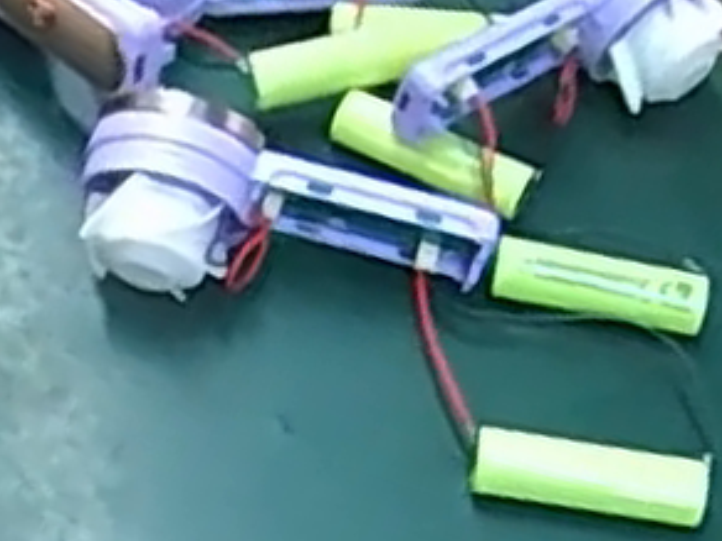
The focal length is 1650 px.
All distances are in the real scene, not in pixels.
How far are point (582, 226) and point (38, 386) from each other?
0.134 m

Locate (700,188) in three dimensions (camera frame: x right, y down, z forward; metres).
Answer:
(0.086, -0.021, 0.415)

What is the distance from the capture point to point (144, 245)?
36.3 cm

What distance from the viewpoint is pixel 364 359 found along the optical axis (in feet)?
1.235

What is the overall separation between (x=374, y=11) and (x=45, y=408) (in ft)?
0.449

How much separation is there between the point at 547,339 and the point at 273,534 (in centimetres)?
8.3

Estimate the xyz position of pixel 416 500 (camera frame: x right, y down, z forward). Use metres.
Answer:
(0.012, 0.050, 0.360)

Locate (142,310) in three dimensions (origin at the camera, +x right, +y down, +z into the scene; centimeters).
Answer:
(-5.0, 0.9, 38.4)

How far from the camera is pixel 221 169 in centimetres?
36.8

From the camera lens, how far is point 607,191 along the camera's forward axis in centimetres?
41.2

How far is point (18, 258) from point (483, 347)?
112 millimetres

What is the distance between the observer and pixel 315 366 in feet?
1.227

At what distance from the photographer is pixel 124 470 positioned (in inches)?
14.10

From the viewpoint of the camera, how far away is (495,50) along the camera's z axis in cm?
39.4

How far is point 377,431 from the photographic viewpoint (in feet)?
1.196

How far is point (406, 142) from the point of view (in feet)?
1.328

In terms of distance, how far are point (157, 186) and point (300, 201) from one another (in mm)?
36

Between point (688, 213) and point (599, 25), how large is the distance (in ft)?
0.170
